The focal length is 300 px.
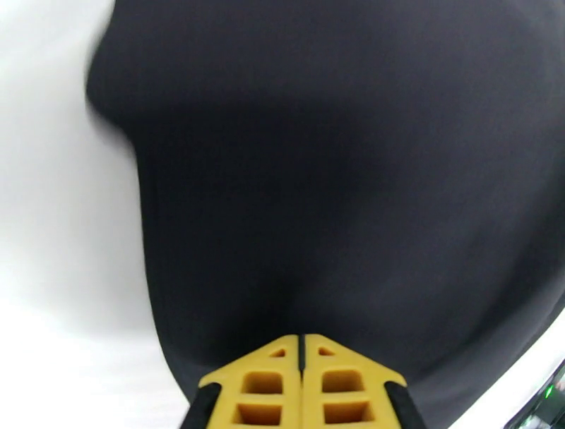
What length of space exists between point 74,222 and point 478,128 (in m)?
0.164

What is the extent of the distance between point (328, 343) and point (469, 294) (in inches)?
3.34

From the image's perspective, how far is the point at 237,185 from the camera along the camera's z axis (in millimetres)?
93

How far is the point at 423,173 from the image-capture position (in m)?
0.104

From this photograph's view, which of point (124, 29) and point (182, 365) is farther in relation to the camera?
point (182, 365)

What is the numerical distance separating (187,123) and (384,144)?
67 mm

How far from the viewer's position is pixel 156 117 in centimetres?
8.5

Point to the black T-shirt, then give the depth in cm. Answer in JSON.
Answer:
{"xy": [338, 176], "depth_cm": 9.8}

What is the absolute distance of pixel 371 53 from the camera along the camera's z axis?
0.301ft

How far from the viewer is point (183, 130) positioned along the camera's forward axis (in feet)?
0.286

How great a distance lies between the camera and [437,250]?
11.0 centimetres

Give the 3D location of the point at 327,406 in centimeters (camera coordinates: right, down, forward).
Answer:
(0.8, 4.3, 5.4)

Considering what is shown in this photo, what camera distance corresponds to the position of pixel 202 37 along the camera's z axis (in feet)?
0.269

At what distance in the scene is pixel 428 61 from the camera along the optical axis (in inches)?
3.74

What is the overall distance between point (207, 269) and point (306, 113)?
6.1 cm

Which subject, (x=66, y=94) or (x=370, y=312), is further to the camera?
(x=370, y=312)

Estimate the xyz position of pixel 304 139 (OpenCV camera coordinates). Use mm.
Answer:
(4, -23, 94)
